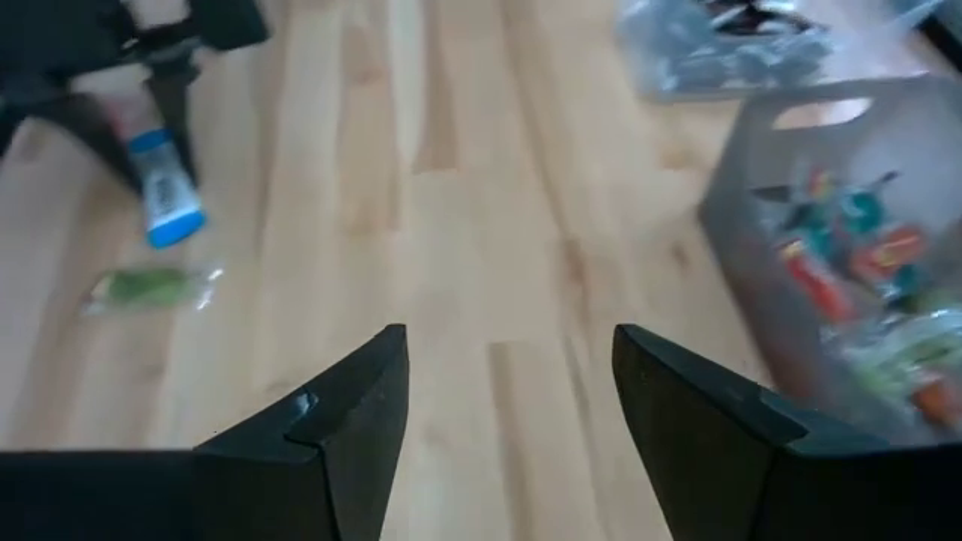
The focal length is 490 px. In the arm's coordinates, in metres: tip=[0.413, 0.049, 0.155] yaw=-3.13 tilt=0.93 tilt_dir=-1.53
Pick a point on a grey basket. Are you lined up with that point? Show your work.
Grey basket: at (904, 137)
Where the gripper would land if lowered straight down: (510, 476)
Gap right in the image ≈ 0.244 m
Gap up in the image ≈ 0.183 m
Image right, in the arm's axes = (cos(yaw), sin(yaw)) = (cos(-3.13), sin(-3.13)) = (-1.000, -0.012)
Image up, in the arm's axes = (-sin(yaw), cos(yaw)) = (0.012, -1.000)
Move = gap right * image right + gap up * image up = 0.244 * (-1.000, -0.012) + 0.183 * (0.012, -1.000) = (-0.242, -0.186) m
Target = tip + move = (0.413, 0.049) + (-0.242, -0.186) = (0.171, -0.137) m
Length of the move = sqrt((-0.242)^2 + (-0.186)^2) = 0.305 m
Lined up (within 0.02 m)? 0.305 >= 0.02, so no
